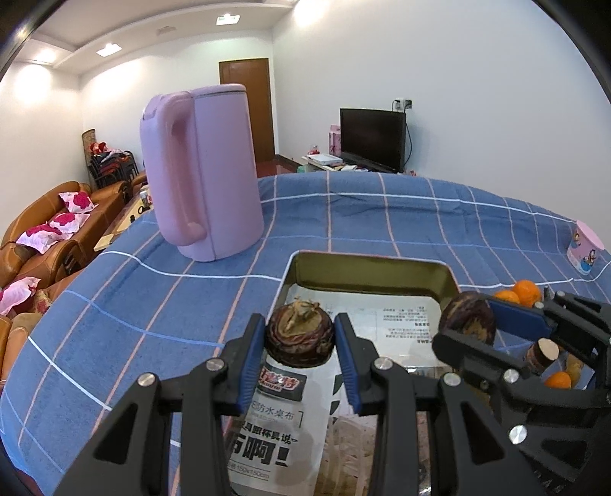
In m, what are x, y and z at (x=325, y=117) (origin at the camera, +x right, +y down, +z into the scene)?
(0.303, -1.657, 2.326)

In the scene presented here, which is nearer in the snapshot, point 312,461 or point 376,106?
point 312,461

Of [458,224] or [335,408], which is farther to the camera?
[458,224]

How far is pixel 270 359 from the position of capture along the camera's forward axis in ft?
0.536

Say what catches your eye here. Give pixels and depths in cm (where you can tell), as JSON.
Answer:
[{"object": "dark brown water chestnut", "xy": [300, 337]}, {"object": "small pink cup", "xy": [584, 248]}, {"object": "blue checked tablecloth", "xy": [382, 213], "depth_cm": 33.8}, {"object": "gold metal tray", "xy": [366, 267], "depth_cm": 21.1}, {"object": "pink electric kettle", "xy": [202, 171], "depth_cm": 22.6}]

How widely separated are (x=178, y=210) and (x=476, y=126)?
4.854ft

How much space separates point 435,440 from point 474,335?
2.63 inches

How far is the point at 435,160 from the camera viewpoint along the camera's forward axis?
1256mm

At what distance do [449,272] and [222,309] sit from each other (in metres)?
0.217

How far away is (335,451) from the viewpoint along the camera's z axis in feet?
0.364

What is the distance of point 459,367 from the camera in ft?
0.273

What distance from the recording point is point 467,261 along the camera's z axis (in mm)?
260

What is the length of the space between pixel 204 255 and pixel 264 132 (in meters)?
4.228

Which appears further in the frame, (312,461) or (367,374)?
(312,461)

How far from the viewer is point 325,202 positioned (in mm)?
358

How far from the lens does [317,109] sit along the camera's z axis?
2399mm

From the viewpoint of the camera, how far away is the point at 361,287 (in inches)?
8.95

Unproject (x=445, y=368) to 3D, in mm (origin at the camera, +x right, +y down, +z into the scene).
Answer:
(120, 88, 149)
